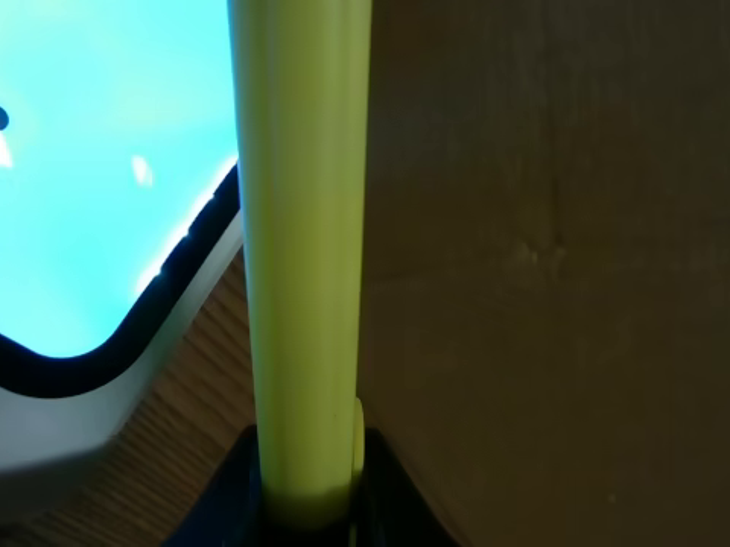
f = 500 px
Depth check: which is nearer the camera, pixel (335, 417) or pixel (516, 331)?
A. pixel (335, 417)
B. pixel (516, 331)
A. pixel (335, 417)

Of pixel (724, 357) and pixel (409, 107), which sits deeper in the scene?
A. pixel (409, 107)
B. pixel (724, 357)
B. pixel (724, 357)

From where this photo was taken, how far away is pixel (350, 208)?
A. 3.2 cm
B. 5.9 cm
B. 5.9 cm

Depth estimate for pixel (265, 272), please.
A. 11.6 cm
B. 6.0 cm
C. 22.4 cm
B. 6.0 cm

If I'm looking through this camera, how far away is pixel (285, 459)?
A. 7.0 cm
B. 12.9 cm
C. 2.0 cm
D. 3.8 cm
A. 7.0 cm

